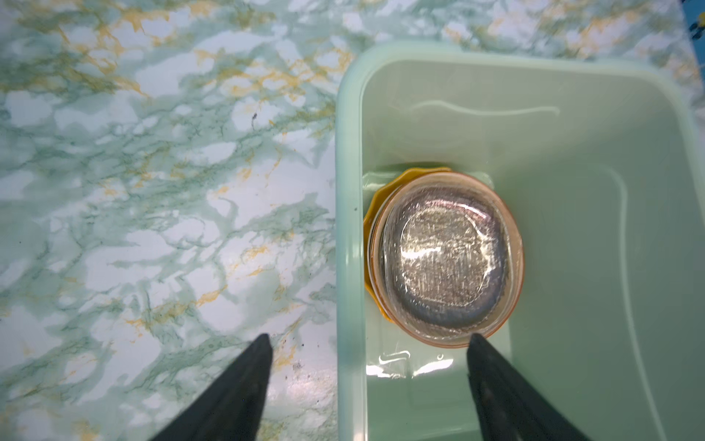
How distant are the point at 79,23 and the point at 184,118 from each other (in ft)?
0.528

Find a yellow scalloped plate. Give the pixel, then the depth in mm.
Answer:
(379, 199), 290 mm

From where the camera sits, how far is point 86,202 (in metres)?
0.273

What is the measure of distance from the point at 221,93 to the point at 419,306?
0.338m

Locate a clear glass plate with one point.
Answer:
(446, 263)

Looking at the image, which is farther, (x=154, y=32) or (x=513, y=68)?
(x=154, y=32)

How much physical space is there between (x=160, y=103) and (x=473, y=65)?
348 millimetres

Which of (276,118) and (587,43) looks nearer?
(276,118)

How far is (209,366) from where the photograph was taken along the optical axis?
0.900 feet

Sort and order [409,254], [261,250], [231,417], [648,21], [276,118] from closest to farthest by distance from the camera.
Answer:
1. [231,417]
2. [409,254]
3. [261,250]
4. [276,118]
5. [648,21]

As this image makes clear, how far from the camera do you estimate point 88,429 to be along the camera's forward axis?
252mm

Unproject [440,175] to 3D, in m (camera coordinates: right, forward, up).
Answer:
(0.085, 0.274, 0.033)

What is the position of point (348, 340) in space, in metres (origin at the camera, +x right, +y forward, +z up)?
(-0.008, 0.129, -0.065)

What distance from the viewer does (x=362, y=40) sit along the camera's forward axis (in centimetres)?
35.5

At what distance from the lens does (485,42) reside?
0.387m

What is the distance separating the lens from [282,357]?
0.288 meters

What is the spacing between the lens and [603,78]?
0.175 metres

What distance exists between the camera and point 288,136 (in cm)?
31.6

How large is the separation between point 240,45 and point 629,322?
19.62 inches
